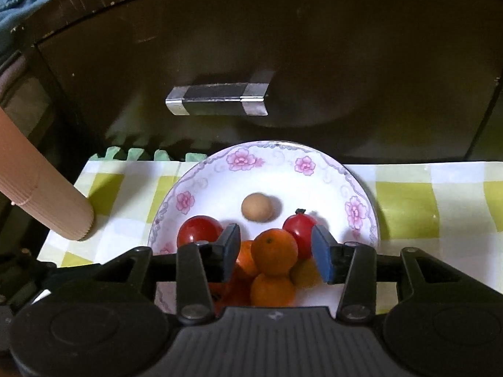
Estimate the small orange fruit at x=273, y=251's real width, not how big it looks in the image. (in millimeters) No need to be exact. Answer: Around 32 millimetres.
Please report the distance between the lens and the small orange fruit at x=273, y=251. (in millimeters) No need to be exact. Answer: Around 177 millimetres.
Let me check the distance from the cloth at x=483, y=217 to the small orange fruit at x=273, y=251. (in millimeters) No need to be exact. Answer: Around 192 millimetres.
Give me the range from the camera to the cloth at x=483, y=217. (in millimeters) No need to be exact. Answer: Around 192 millimetres.
